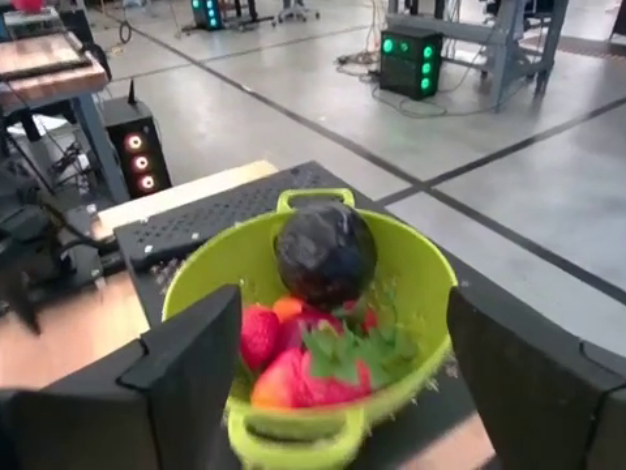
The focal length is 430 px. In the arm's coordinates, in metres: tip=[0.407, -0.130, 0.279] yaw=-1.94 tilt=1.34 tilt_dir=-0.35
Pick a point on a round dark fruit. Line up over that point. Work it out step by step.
Round dark fruit: at (325, 255)
Where the gripper would land: (359, 448)
Error right in the image ≈ -0.008 m
Error up in the image ≈ 0.105 m
Image right, in the arm's axes = (cos(yaw), sin(yaw)) = (cos(-1.94), sin(-1.94)) = (-0.361, -0.933)
Image up, in the arm's axes = (-sin(yaw), cos(yaw)) = (0.933, -0.361)
Move = error right × image right + error up × image up = -0.008 × (-0.361, -0.933) + 0.105 × (0.933, -0.361) = (0.101, -0.030) m
Target = tip + move = (0.407, -0.130) + (0.101, -0.030) = (0.508, -0.160) m
Distance to move = √(0.101² + (-0.030)²) = 0.105 m
Lined up already (within 0.02 m)? 0.105 ≥ 0.02, so no
